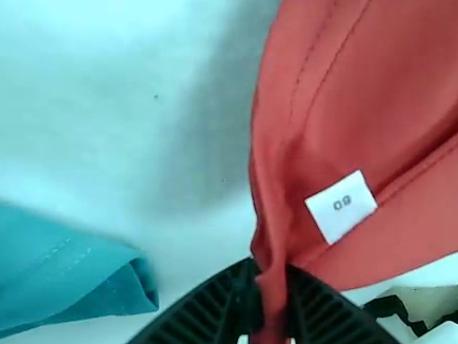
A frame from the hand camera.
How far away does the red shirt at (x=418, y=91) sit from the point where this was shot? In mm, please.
About 140 millimeters.
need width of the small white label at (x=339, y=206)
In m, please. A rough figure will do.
About 0.02 meters.
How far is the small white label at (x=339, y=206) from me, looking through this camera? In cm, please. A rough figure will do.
About 15 centimeters.
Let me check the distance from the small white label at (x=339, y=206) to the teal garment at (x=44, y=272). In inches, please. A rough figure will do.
About 4 inches.
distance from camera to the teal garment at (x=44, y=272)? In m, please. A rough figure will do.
About 0.14 meters.
